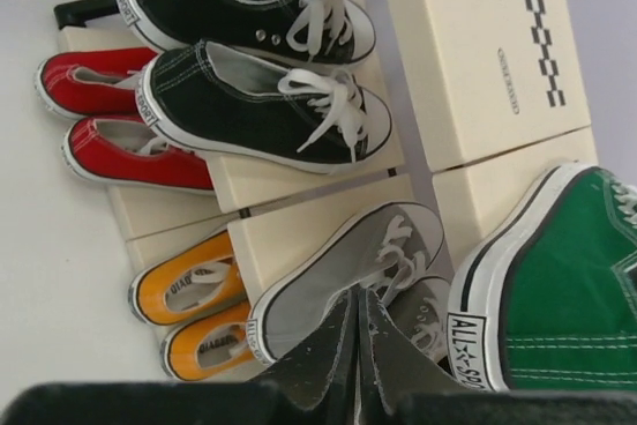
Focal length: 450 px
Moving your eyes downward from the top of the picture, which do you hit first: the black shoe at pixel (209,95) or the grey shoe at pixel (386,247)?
the black shoe
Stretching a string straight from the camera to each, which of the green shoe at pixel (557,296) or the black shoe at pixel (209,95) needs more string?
the black shoe
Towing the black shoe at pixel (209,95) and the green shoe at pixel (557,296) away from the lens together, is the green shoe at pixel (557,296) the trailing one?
yes
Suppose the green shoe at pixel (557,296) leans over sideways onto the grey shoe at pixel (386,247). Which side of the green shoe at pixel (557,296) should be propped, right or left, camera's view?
left
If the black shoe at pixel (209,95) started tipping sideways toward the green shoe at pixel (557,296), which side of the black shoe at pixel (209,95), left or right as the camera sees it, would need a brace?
right
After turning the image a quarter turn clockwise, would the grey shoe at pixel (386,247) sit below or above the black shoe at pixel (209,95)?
below
